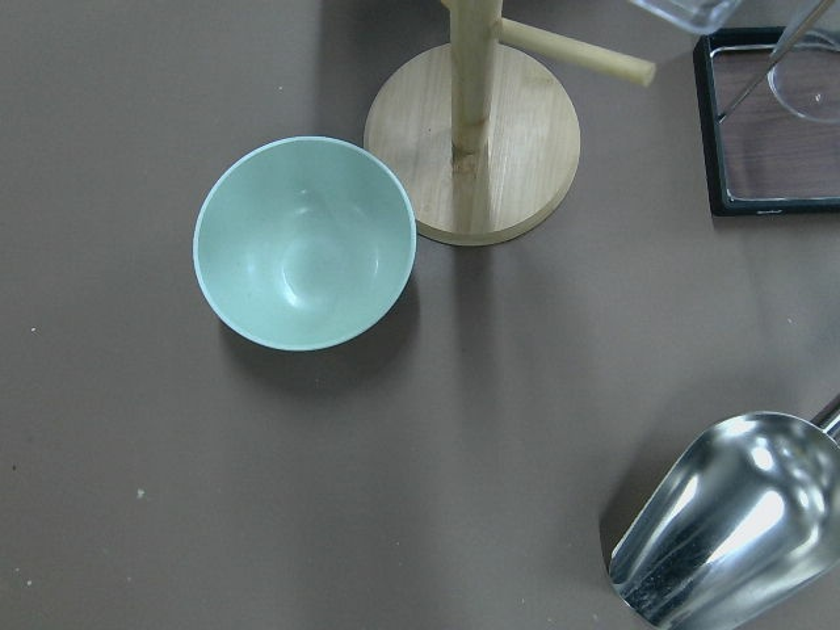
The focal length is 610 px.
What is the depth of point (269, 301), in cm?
39.8
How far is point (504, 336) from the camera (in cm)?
40.5
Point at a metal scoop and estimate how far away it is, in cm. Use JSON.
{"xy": [736, 530], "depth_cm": 35.2}
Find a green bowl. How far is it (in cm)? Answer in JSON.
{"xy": [305, 242], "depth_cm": 41.4}
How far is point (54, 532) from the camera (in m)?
0.392
